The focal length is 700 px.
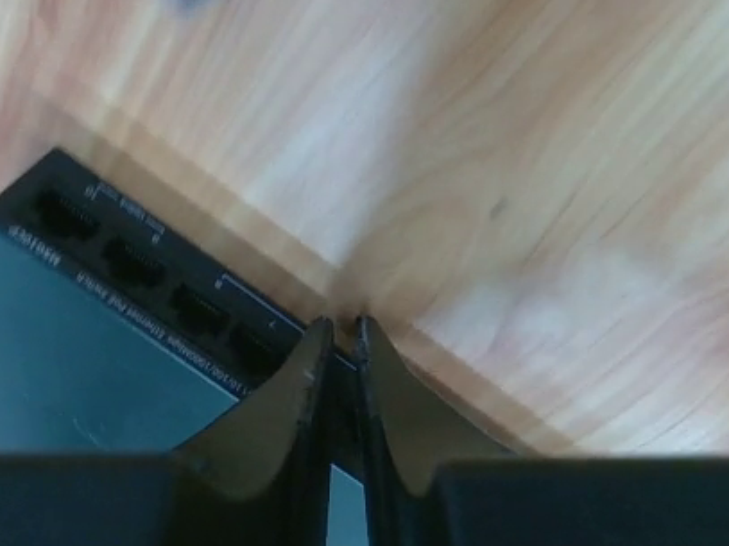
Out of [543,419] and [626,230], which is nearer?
[626,230]

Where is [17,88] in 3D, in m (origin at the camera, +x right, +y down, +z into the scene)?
(-0.070, -0.037, 0.136)

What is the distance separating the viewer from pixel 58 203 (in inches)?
5.38

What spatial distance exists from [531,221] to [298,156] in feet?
0.141

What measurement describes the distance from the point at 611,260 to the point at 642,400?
3.6 centimetres

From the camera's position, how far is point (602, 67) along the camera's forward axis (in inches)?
3.89

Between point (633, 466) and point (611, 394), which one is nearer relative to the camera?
point (633, 466)

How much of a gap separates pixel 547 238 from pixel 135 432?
0.099 meters

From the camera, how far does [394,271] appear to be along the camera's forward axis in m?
0.137

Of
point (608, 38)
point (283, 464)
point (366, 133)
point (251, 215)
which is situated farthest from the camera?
point (251, 215)

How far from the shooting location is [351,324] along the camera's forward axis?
152 millimetres

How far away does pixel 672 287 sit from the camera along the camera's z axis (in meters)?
0.120

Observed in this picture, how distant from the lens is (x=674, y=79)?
0.097 m

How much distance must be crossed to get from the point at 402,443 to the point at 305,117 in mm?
62

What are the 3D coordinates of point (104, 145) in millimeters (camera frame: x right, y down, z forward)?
(-53, -26, 139)

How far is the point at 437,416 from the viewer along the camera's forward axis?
0.303ft

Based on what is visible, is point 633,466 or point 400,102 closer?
point 633,466

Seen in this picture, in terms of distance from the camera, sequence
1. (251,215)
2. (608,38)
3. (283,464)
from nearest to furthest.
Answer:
(283,464), (608,38), (251,215)

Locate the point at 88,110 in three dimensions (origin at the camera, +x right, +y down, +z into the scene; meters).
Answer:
(-0.054, -0.032, 0.133)

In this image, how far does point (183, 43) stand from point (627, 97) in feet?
0.239

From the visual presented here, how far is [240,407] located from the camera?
95 millimetres

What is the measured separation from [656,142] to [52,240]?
108 millimetres

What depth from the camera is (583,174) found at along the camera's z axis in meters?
0.111
